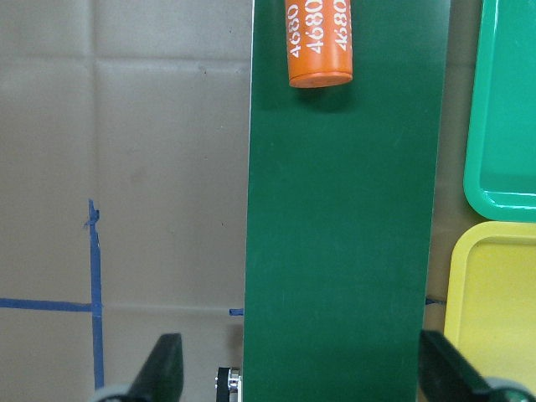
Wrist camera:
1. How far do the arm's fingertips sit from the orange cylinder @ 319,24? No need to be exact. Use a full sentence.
The straight-line distance between the gripper tips and the orange cylinder @ 319,24 is 20 centimeters.
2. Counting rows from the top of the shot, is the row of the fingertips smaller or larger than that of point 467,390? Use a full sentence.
The row number is smaller for the fingertips.
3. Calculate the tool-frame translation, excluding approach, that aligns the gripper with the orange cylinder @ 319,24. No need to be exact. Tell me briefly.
Shift 2 centimeters right and 17 centimeters up.
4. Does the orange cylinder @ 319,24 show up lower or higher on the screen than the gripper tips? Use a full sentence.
In the picture, the orange cylinder @ 319,24 appears higher than the gripper tips.
